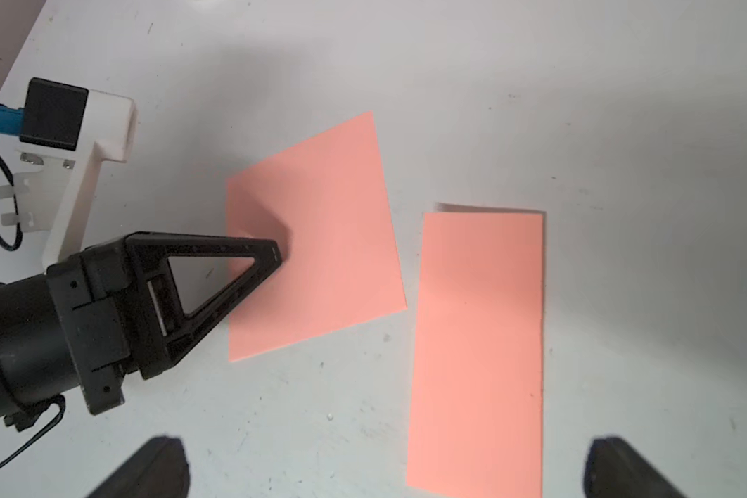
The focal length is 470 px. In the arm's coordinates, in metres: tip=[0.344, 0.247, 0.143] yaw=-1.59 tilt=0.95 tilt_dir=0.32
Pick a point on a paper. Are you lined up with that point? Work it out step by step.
Paper: pixel (475, 425)
Spot straight below the gripper: (513, 434)
Gap right in the image ≈ -0.016 m
Gap up in the image ≈ 0.003 m
Image right, in the arm's axes = (cos(yaw), sin(yaw)) = (cos(-1.59), sin(-1.59)) = (-0.019, -1.000)
Image up, in the arm's axes = (-sin(yaw), cos(yaw)) = (1.000, -0.019)
Move = gap right × image right + gap up × image up = -0.016 × (-0.019, -1.000) + 0.003 × (1.000, -0.019) = (0.003, 0.016) m
Target = tip + move = (0.344, 0.247) + (0.003, 0.016) = (0.347, 0.263) m
Length of the move = √(0.003² + 0.016²) = 0.016 m
Lined up (within 0.02 m)? 0.016 < 0.02, so yes
